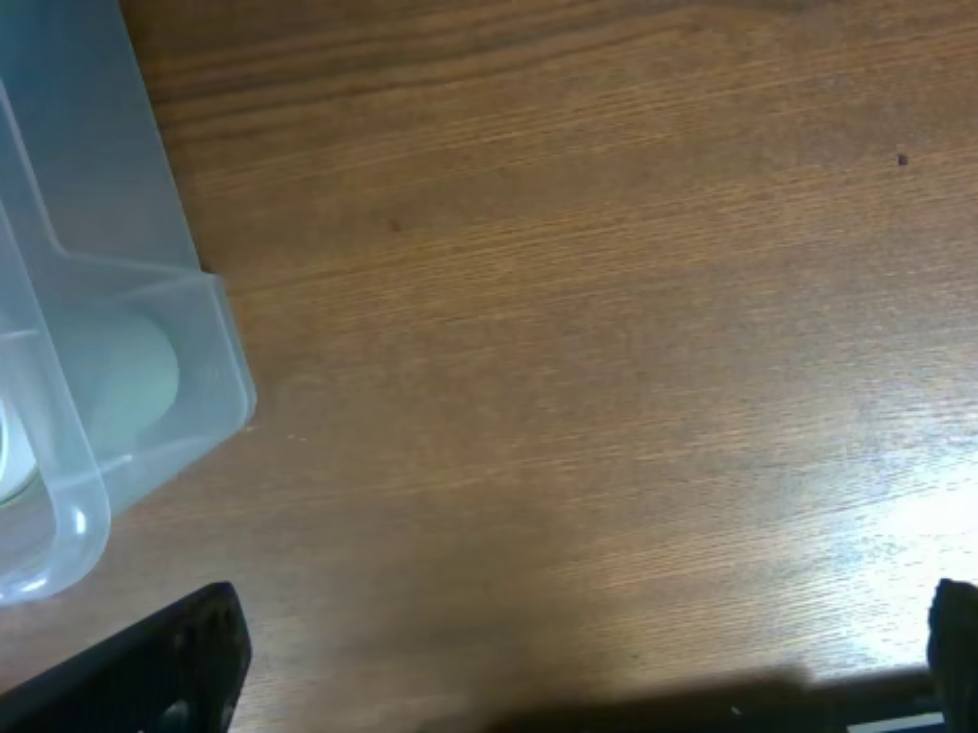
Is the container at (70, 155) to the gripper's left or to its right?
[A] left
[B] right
A
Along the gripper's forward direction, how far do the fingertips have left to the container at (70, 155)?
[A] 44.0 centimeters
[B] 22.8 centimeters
B
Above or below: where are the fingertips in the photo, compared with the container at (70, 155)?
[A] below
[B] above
A
